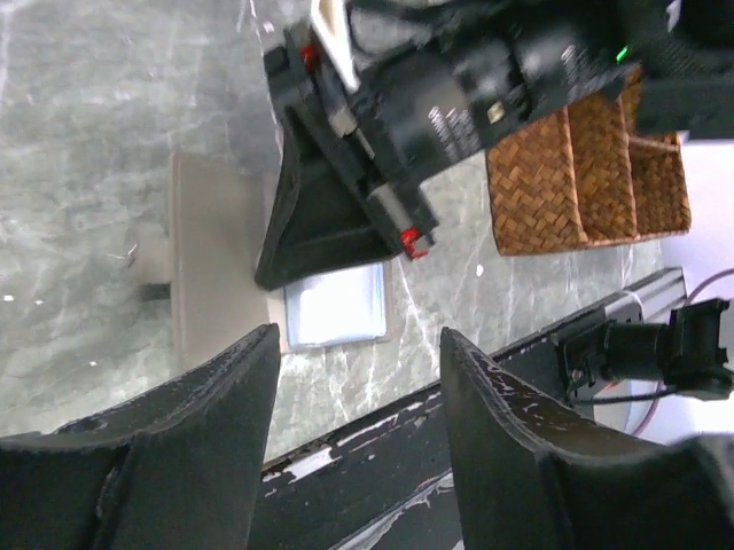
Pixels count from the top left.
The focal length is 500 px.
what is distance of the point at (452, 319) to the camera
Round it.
around 39 centimeters

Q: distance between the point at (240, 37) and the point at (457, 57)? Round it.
around 16 centimeters

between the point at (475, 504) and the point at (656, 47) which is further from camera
the point at (656, 47)

